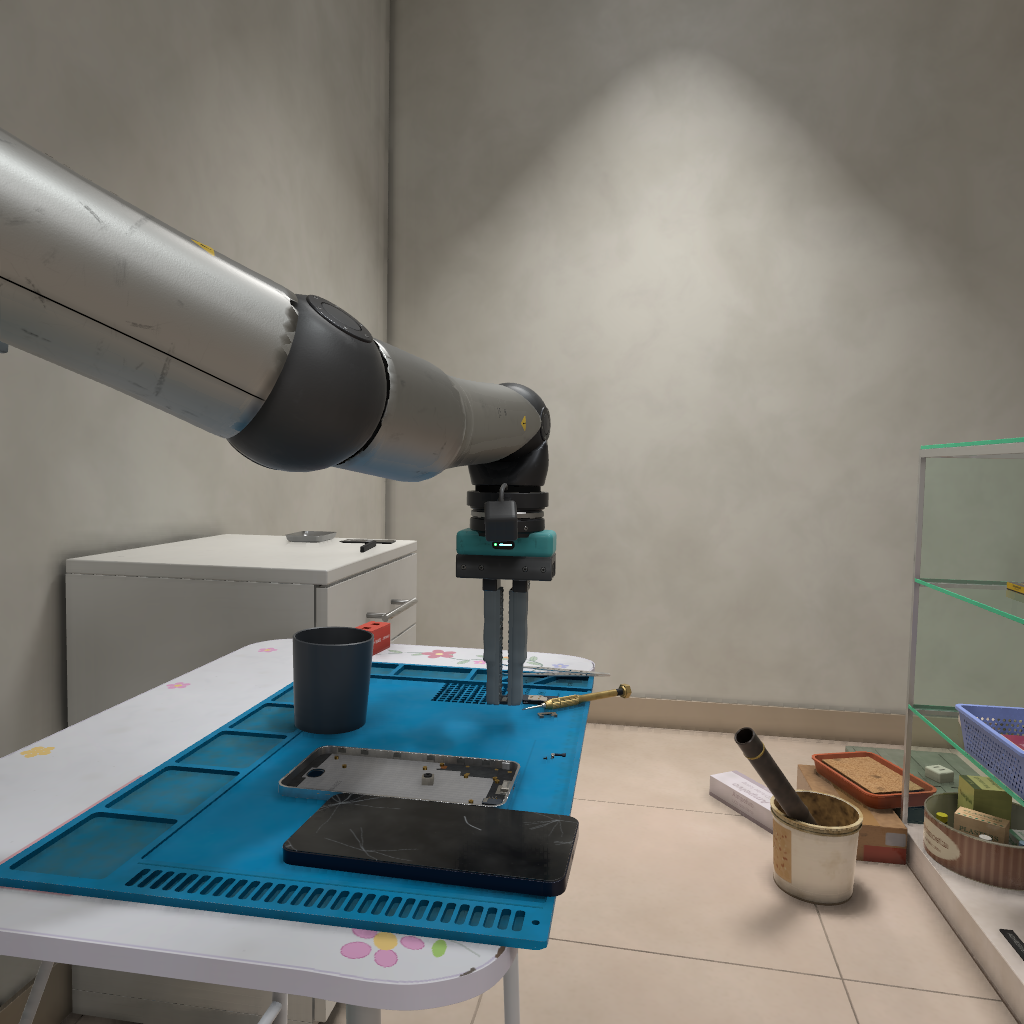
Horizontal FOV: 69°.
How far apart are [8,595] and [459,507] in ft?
5.432

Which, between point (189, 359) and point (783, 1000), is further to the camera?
point (783, 1000)

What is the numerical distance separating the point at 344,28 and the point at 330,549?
1.702 metres

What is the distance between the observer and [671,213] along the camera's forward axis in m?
2.450

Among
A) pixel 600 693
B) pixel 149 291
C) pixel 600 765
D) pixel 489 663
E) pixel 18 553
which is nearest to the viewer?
pixel 149 291

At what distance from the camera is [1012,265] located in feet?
7.550

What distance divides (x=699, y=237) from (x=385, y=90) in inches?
46.18

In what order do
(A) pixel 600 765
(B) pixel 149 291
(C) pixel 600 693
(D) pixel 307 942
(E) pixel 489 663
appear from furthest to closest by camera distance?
(A) pixel 600 765 > (C) pixel 600 693 > (E) pixel 489 663 > (D) pixel 307 942 > (B) pixel 149 291

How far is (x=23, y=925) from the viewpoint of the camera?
36.2 centimetres

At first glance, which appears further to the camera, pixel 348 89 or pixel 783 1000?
pixel 348 89

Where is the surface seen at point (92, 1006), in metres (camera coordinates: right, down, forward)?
(-0.658, 0.775, 1.174)

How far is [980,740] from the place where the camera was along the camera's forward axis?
4.438 feet

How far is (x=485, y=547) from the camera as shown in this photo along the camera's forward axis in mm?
623

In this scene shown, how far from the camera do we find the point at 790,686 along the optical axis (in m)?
2.474

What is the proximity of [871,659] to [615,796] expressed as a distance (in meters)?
1.026

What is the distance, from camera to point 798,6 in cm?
235.6

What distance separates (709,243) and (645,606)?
3.978ft

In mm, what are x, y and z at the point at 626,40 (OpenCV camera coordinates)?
(373, -1538, 2443)

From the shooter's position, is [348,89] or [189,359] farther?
[348,89]

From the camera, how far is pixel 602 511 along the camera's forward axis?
253.9cm

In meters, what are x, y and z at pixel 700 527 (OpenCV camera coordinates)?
(0.627, 0.052, 2.491)

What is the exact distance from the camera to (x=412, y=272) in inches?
102.22

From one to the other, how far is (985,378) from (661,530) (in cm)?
109.8
